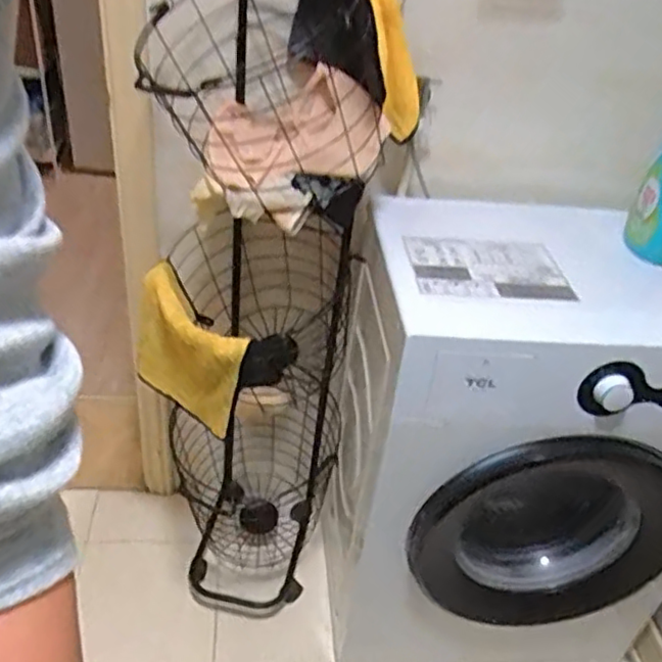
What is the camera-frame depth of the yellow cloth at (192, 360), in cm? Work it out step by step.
Edges: (164, 260), (221, 439)
True size across the line of sight: about 31.1 cm
Size in pixels = sqrt((221 - 164)^2 + (439 - 260)^2) = 188 px
Focal length: about 670 px
Distance from the camera = focal length * true size / size in pixels = 670 * 31.1 / 188 = 110.8 cm
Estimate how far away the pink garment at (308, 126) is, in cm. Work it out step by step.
Edges: (205, 148), (389, 126)
True size across the line of sight: about 29.4 cm
Size in pixels = sqrt((389 - 205)^2 + (148 - 126)^2) = 185 px
Distance from the camera = focal length * true size / size in pixels = 670 * 29.4 / 185 = 106.5 cm
